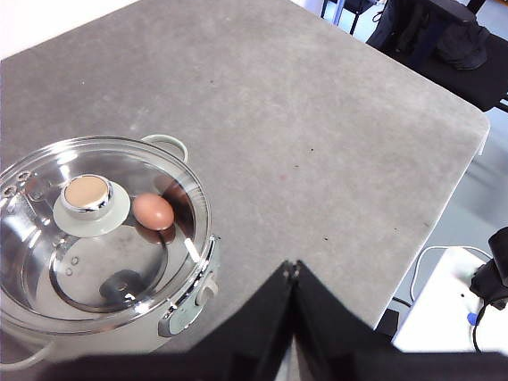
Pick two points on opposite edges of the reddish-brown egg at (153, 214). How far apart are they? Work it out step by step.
Actual span ~ 4.8 cm
Opposite edges: (153, 193), (153, 230)
Span in pixels = 230 - 193 = 37 px
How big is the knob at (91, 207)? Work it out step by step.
Actual span ~ 6.2 cm
Opposite edges: (77, 237), (106, 178)
Span in pixels = sqrt((106 - 77)**2 + (237 - 178)**2) = 66 px
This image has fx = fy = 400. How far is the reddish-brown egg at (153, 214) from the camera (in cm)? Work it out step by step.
Distance = focal length * actual span / span in pixels = 400 * 4.8 / 37 = 51.9 cm
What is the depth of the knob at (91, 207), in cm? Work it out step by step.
Distance = focal length * actual span / span in pixels = 400 * 6.2 / 66 = 37.6 cm
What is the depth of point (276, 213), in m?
0.642
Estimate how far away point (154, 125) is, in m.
0.698
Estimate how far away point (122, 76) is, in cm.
75.0
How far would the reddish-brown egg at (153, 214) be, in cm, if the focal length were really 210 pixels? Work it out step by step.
Distance = focal length * actual span / span in pixels = 210 * 4.8 / 37 = 27.2 cm
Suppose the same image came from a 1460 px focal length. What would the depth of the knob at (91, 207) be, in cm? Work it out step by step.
Distance = focal length * actual span / span in pixels = 1460 * 6.2 / 66 = 137.2 cm
